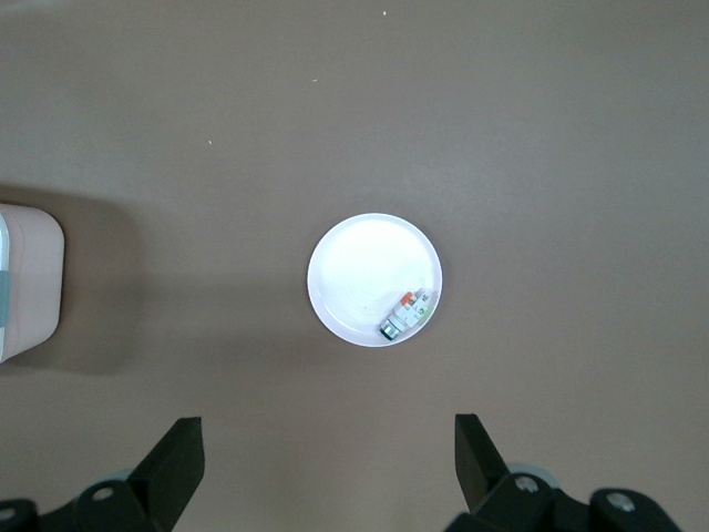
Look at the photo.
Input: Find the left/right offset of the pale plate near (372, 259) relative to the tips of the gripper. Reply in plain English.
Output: 3.7 centimeters to the right, roughly.
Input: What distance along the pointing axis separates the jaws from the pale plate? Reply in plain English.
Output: About 44.0 centimeters.
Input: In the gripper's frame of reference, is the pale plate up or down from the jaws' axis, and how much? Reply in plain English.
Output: Nudge it 2.0 centimeters up.
